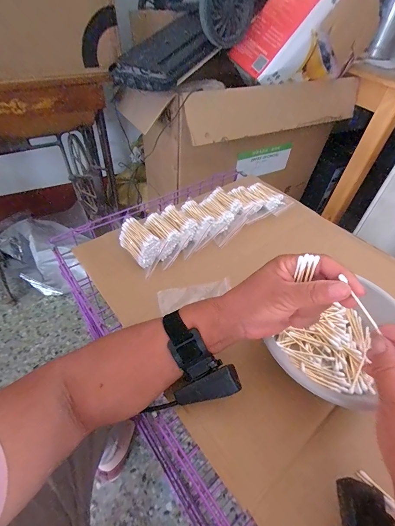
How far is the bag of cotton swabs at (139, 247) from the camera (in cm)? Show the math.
Edges: (120, 230), (158, 262)
Real size ~ 8.5 cm
Size in the image = sqrt((158 - 120)**2 + (262 - 230)**2) = 50 px
Focal length ~ 270 px
Distance = focal length * real size / size in the image = 270 * 8.5 / 50 = 45.9 cm
